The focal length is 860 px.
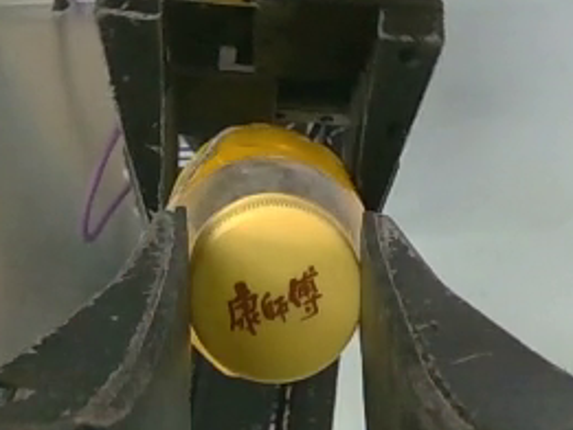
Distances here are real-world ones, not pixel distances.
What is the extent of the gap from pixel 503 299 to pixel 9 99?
0.499m

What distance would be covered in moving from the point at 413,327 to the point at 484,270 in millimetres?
546

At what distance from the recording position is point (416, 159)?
69.9 cm

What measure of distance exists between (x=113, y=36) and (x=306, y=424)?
36.1 cm

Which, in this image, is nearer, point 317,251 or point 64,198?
point 317,251

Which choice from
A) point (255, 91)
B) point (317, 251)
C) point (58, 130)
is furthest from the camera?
point (58, 130)

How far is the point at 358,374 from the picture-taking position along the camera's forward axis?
1.931 feet

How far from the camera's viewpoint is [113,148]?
75.7cm

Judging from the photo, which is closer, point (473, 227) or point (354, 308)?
point (354, 308)

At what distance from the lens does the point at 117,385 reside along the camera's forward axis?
0.078 metres

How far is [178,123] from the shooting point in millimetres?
332

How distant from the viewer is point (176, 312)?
0.326 feet

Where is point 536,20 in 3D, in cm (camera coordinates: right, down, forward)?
(23.2, -18.0, 78.0)

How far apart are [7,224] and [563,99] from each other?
0.476 m

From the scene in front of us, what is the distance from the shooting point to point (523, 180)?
66.9 centimetres

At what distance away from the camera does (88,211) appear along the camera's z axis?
2.341 feet

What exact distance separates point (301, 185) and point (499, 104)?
611mm

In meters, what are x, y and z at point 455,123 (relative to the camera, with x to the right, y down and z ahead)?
(0.142, -0.077, 0.716)

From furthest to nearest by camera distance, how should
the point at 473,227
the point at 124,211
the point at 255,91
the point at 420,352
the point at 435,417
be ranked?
1. the point at 124,211
2. the point at 473,227
3. the point at 255,91
4. the point at 420,352
5. the point at 435,417

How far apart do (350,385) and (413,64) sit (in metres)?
0.346

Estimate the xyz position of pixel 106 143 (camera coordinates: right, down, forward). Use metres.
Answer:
(-0.159, -0.064, 0.760)

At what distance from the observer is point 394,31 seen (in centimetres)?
27.0
